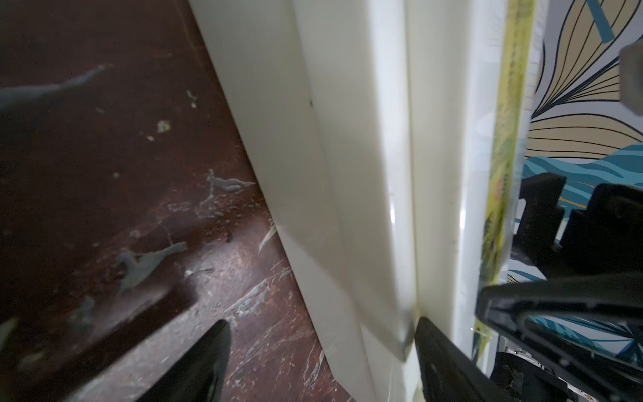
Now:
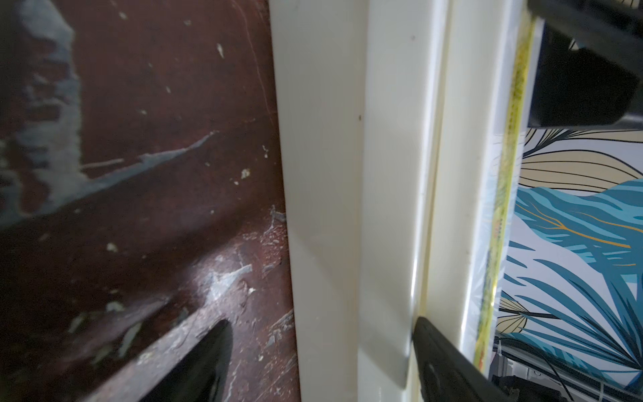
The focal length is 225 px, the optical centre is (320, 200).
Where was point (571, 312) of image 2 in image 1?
hidden
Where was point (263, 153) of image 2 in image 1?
[189, 101]
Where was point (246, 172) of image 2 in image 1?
[165, 125]
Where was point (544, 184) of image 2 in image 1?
[542, 153]
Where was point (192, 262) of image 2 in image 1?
[92, 238]
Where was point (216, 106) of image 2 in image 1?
[104, 30]
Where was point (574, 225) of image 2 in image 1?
[572, 196]
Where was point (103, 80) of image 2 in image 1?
out of view
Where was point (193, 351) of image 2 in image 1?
on the gripper
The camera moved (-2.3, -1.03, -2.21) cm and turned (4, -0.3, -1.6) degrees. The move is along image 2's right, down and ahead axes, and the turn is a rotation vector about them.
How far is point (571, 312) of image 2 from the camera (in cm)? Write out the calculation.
In image 1: hidden, so can't triangulate
Depth ≈ 47.1 cm
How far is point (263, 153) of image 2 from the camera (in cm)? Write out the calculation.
In image 1: (189, 101)
Lens distortion: small, but non-square pixels can throw off triangulation
Depth ≈ 11.8 cm
